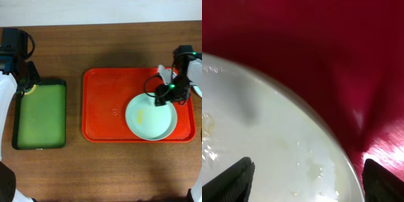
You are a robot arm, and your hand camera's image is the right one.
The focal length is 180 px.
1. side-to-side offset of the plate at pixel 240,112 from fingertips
4 cm left to line up with the plate at pixel 240,112.
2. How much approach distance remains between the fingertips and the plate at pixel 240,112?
Something like 3 cm.
